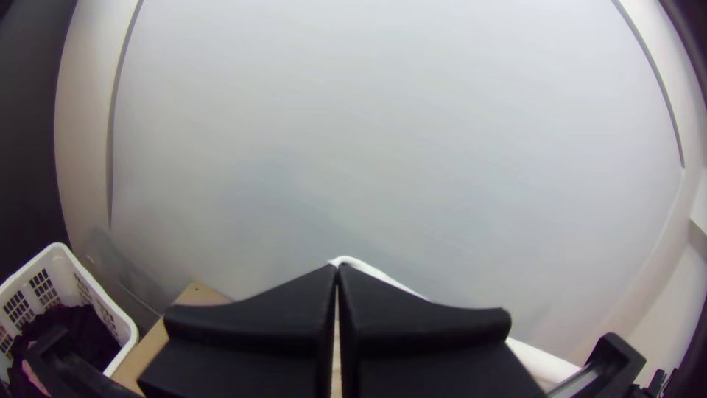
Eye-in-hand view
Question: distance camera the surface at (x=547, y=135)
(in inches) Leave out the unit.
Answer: 13.2

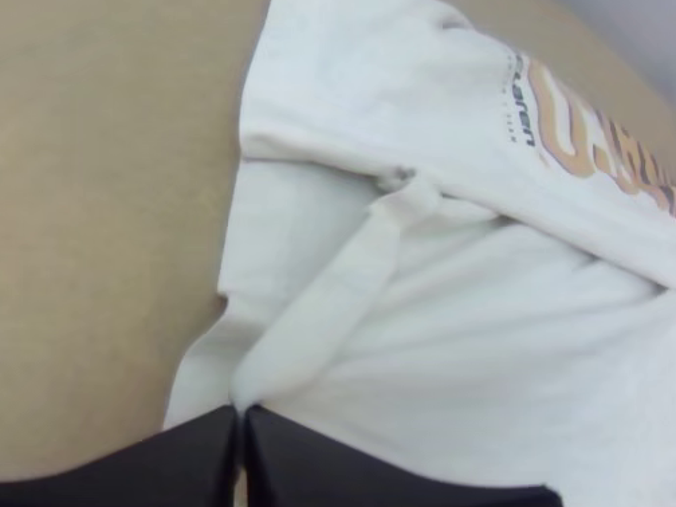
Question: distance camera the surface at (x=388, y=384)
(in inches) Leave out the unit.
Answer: 6.9

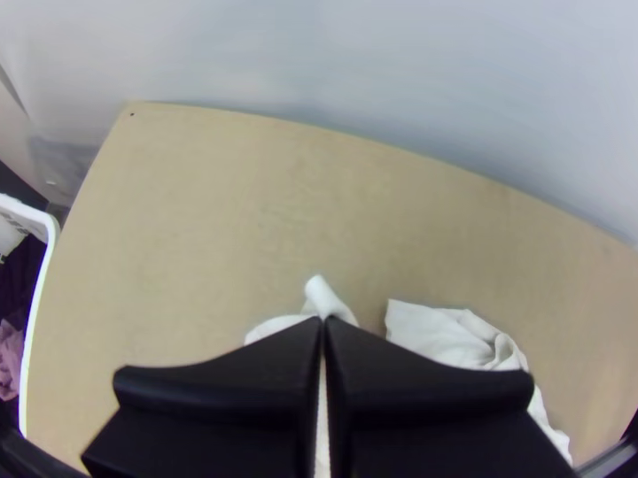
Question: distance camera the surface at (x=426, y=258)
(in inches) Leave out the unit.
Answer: 13.8

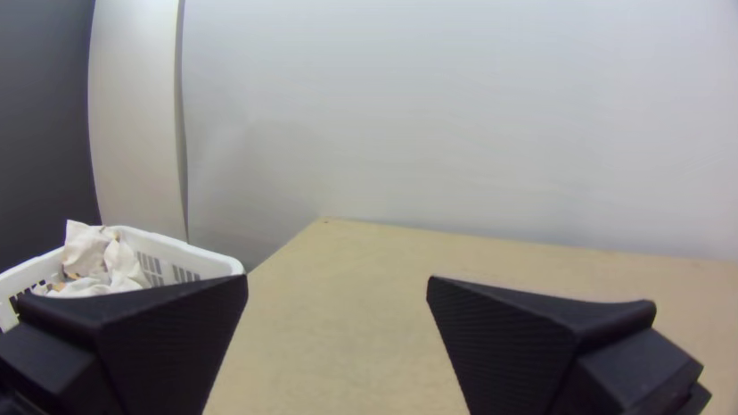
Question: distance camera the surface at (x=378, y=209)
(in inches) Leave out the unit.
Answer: 23.5

